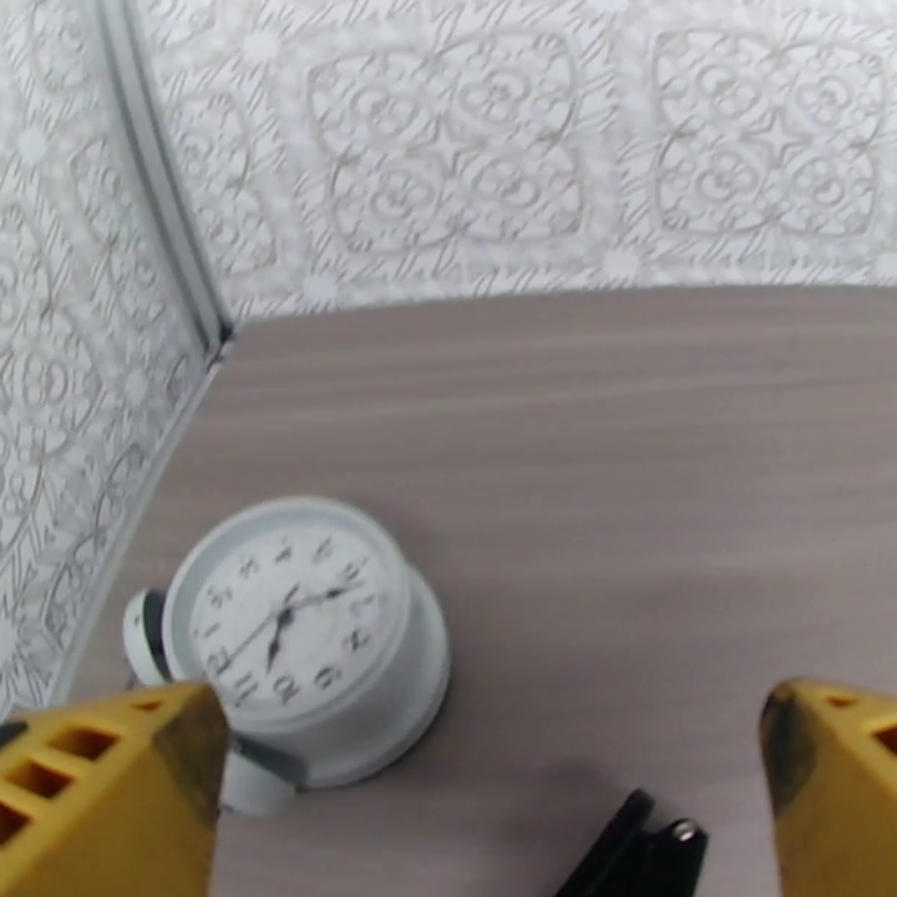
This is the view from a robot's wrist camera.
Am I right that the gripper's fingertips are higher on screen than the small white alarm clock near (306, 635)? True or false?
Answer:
False.
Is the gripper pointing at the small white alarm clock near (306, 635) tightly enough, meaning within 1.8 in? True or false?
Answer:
False
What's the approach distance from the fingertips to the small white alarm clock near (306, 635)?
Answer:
3.8 in forward.
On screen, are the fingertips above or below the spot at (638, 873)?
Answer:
Above.
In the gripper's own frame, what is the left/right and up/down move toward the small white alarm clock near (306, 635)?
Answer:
2.6 in left / 3.2 in down.
